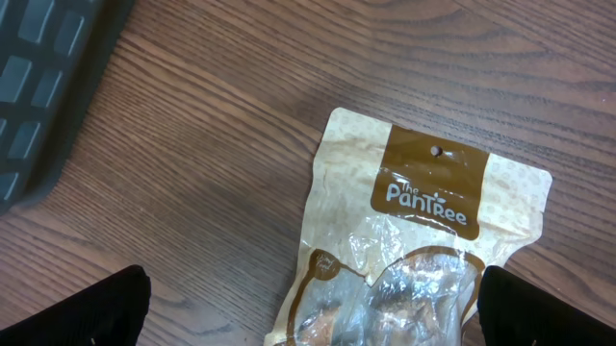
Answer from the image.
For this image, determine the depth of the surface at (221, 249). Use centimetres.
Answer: 23.6 cm.
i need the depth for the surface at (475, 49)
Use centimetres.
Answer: 21.4 cm.
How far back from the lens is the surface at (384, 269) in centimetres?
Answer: 20.1 cm.
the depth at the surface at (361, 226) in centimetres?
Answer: 20.0 cm.
